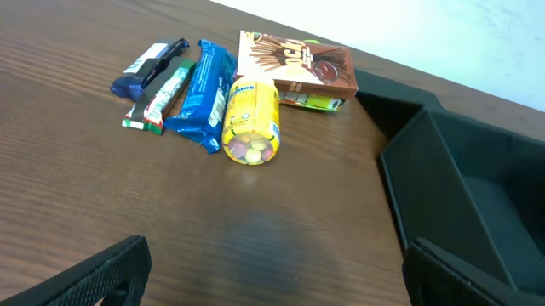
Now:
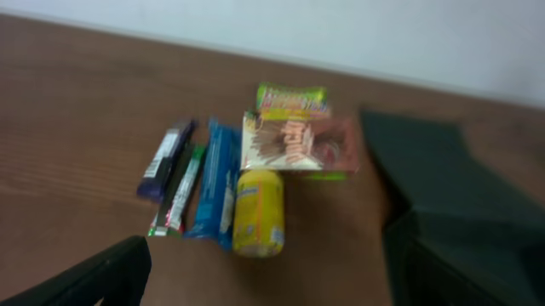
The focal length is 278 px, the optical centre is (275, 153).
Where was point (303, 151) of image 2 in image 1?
[303, 65]
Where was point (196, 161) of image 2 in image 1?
[184, 69]
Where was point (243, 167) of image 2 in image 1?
[238, 73]
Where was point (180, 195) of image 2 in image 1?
[164, 92]
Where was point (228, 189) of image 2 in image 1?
[220, 89]
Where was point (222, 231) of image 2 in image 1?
[211, 124]
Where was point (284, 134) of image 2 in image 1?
[284, 48]
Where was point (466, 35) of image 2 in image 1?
[446, 16]
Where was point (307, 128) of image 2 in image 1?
[307, 47]
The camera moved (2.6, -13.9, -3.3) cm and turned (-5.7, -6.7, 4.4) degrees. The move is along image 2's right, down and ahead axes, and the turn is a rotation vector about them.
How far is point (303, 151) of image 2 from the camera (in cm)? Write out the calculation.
Same point in image 1: (303, 65)
Lens distortion: small
Without the rotation = (303, 65) rotated by (5.7, 6.7, -4.4) degrees = (330, 28)
Shift in y = 28 - 151 = -123 px
Pixels from centre = 28 - 153 = -125 px
Depth = (focal length · move down - pixels from centre · move ahead) / shift = (278 · (-13.9) - (-125) · (-3.3)) / (-123) = (-3864.2 - 412.5) / (-123) = -4276.7 / (-123) = 34.8 cm
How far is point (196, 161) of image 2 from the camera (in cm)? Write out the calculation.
Same point in image 1: (184, 69)
Lens distortion: small
Without the rotation = (184, 69) rotated by (5.7, 6.7, -4.4) degrees = (209, 47)
Shift in y = 47 - 161 = -114 px
Pixels from centre = 47 - 153 = -106 px
Depth = (focal length · move down - pixels from centre · move ahead) / shift = (278 · (-13.9) - (-106) · (-3.3)) / (-114) = (-3864.2 - 349.8) / (-114) = -4214 / (-114) = 37.0 cm
